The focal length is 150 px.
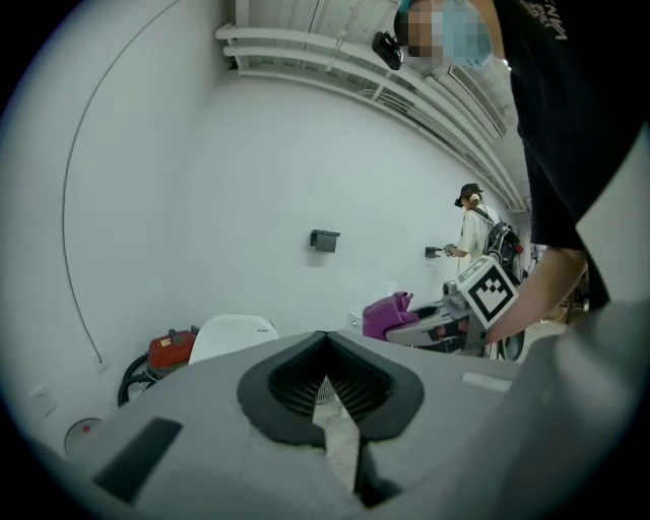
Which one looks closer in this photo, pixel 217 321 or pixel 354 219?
pixel 217 321

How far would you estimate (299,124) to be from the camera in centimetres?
98.6

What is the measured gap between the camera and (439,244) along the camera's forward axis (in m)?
1.413

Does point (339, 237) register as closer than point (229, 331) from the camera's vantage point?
No

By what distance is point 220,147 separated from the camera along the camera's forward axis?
0.842 m

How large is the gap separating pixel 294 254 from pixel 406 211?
41.83 inches

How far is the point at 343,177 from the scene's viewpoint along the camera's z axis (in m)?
1.098

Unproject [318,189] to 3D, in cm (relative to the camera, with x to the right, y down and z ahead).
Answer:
(-5.2, -49.6, 104.9)

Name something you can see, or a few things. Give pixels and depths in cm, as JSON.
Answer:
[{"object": "closed toilet", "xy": [232, 335], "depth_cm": 61.1}, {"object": "cloth", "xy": [389, 313], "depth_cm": 20.9}]

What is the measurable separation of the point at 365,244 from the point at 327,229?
32.1 centimetres

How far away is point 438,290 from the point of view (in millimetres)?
1444

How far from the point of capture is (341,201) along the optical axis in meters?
1.099

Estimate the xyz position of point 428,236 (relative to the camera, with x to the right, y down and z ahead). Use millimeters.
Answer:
(1025, -220, 1360)

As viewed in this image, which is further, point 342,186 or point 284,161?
point 342,186

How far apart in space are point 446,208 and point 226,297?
7.441 ft

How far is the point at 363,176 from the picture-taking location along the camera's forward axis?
114.2cm

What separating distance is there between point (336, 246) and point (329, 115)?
116.5 cm

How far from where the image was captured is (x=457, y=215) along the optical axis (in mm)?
1509
